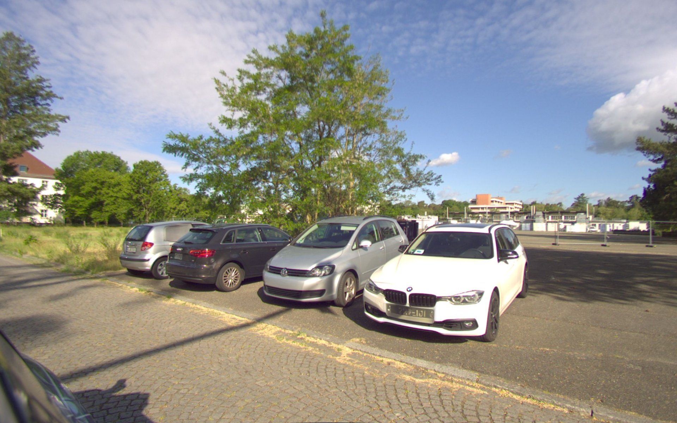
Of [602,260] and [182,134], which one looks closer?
[602,260]

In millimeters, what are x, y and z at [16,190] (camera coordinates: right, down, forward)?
(-45652, -2704, 50646)

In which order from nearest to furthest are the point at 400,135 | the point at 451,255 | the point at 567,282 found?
the point at 451,255 < the point at 567,282 < the point at 400,135

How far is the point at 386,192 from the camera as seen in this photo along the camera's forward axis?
64.3 ft

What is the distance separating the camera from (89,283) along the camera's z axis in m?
8.80

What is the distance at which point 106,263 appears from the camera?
11.2 meters

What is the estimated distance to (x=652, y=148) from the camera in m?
35.8

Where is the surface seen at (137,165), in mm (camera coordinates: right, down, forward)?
(-33155, -7344, 59504)

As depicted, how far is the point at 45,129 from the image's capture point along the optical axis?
53228 millimetres

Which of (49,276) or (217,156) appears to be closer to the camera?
(49,276)

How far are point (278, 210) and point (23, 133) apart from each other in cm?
6055

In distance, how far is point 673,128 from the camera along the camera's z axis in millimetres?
36254

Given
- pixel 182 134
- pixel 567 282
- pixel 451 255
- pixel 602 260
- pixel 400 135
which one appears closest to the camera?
pixel 451 255

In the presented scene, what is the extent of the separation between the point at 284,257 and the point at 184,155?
8969 millimetres

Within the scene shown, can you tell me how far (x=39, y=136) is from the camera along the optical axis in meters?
54.6

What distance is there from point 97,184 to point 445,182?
73.5 metres

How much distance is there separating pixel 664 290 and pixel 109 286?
1249 cm

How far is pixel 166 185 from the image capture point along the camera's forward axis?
6012 cm

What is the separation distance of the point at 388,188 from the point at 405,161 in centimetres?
303

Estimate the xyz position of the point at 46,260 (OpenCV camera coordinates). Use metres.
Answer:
(-11.20, 1.89, 13.72)

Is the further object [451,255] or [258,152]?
[258,152]

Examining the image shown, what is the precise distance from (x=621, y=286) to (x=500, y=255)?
4.54 meters

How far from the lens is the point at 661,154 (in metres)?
35.9
